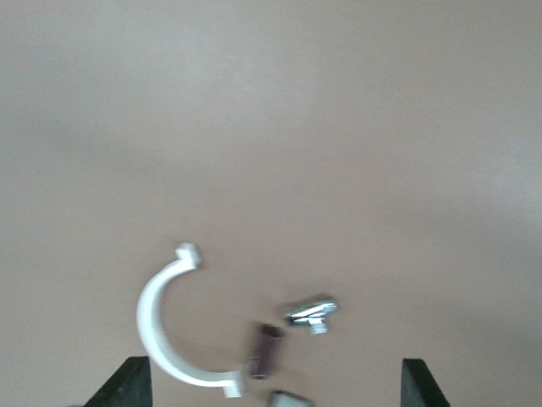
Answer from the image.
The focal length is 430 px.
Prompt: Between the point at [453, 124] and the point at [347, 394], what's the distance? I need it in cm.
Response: 34.7

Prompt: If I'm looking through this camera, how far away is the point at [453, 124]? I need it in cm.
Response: 44.9

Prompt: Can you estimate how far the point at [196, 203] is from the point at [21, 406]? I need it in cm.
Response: 40.0

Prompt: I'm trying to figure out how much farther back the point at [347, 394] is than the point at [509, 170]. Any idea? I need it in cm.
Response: 7.1

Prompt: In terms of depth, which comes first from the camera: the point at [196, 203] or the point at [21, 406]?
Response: point at [196, 203]

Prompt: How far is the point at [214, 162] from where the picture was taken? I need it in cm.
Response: 50.7

